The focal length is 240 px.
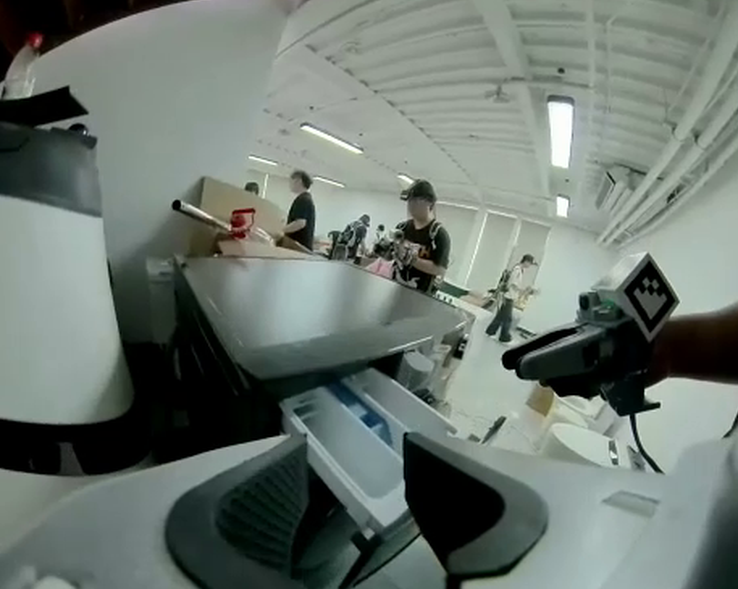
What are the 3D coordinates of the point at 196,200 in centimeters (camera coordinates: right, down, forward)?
(-101.7, -58.2, 122.8)

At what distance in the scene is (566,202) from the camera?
322.4 centimetres

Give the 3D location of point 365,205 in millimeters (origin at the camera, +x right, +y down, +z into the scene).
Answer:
(-64, -2075, 5563)

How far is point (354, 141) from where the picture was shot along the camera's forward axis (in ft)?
13.812

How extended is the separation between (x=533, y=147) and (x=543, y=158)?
227 mm

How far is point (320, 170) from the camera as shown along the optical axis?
5144 mm

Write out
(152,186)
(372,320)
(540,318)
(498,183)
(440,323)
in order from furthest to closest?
(540,318), (498,183), (152,186), (440,323), (372,320)

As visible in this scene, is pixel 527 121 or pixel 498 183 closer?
pixel 527 121

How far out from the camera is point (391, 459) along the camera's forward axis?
0.672ft

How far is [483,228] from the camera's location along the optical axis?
568.3 cm

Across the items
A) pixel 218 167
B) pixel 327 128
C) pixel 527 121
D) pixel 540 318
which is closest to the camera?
pixel 218 167

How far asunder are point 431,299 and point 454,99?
2768 millimetres

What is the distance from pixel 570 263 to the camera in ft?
14.831

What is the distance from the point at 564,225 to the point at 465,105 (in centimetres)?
400.4

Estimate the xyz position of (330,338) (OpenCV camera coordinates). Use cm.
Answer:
(-5.0, 5.6, 30.6)

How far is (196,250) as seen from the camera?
4.343 ft

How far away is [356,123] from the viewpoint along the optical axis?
11.350ft

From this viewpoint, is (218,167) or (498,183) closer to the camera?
(218,167)

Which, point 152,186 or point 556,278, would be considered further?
point 556,278

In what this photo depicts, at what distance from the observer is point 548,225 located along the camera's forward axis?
481.1cm

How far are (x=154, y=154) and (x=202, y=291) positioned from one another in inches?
50.94

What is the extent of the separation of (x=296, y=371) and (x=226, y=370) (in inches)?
2.98

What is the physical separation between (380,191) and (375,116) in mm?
2319
